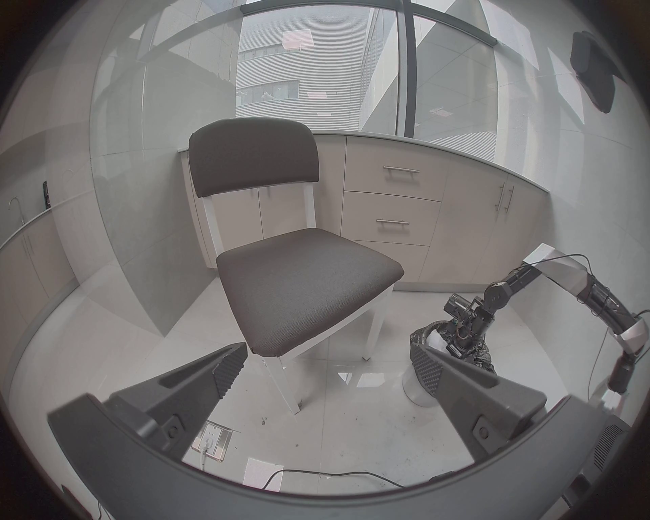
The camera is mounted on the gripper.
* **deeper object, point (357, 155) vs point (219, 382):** point (357, 155)
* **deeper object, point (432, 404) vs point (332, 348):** point (332, 348)
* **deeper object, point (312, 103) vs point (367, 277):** point (312, 103)
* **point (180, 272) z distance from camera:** 741 millimetres
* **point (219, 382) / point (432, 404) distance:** 691 millimetres
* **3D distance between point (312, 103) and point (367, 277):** 1185 millimetres
